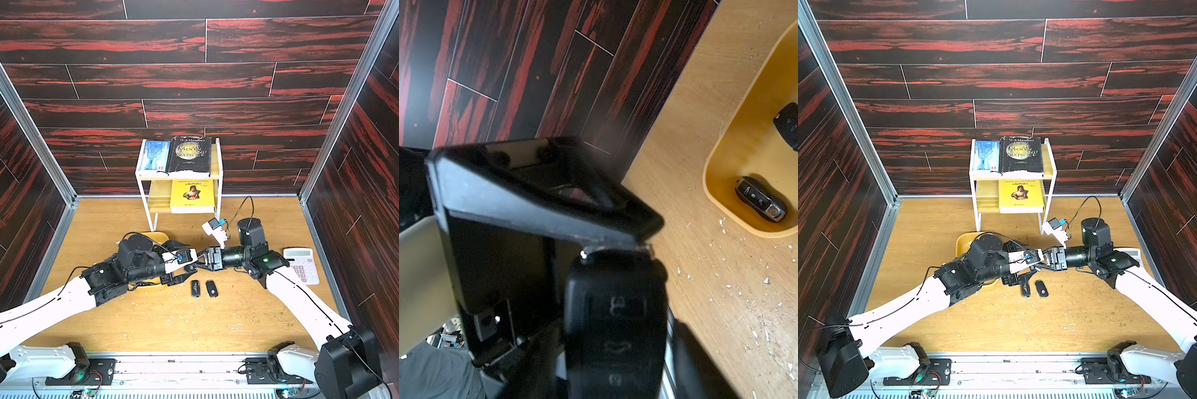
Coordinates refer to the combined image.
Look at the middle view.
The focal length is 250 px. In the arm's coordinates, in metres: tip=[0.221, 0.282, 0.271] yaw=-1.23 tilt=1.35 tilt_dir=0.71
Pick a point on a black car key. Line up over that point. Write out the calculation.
Black car key: pixel (612, 322)
Going straight down, the gripper lands at: (609, 338)
Error right in the picture: about 0.014 m
Error up in the picture: about 0.001 m
Picture right, in the arm's axes = (cos(yaw), sin(yaw)) = (cos(-1.23), sin(-1.23)) = (0.334, -0.942)
Picture up, in the arm's axes = (-sin(yaw), cos(yaw)) = (0.942, 0.334)
Move = error right * picture right + error up * picture up = 0.014 * (0.334, -0.942) + 0.001 * (0.942, 0.334) = (0.006, -0.013) m
Goal = tip + move = (0.221, 0.282) + (0.006, -0.013) = (0.227, 0.269) m
Distance to move = sqrt(0.006^2 + (-0.013)^2) = 0.014 m
Lined up before the move (within 0.02 m)? 0.014 < 0.02, so yes
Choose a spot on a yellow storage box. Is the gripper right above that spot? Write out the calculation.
Yellow storage box: pixel (714, 160)
Going straight down, the gripper lands at: (609, 338)
Error right in the picture: about -0.042 m (as if seen from straight overhead; perspective puts the point's pixel right of the landing spot)
Error up in the picture: about 0.244 m
Picture right, in the arm's axes = (cos(yaw), sin(yaw)) = (cos(-1.23), sin(-1.23)) = (0.334, -0.942)
Picture up, in the arm's axes = (-sin(yaw), cos(yaw)) = (0.942, 0.334)
Move = error right * picture right + error up * picture up = -0.042 * (0.334, -0.942) + 0.244 * (0.942, 0.334) = (0.216, 0.121) m
Goal = tip + move = (0.221, 0.282) + (0.216, 0.121) = (0.437, 0.403) m
Distance to move = sqrt(0.216^2 + 0.121^2) = 0.248 m
Lined up (within 0.02 m)? 0.248 >= 0.02, so no
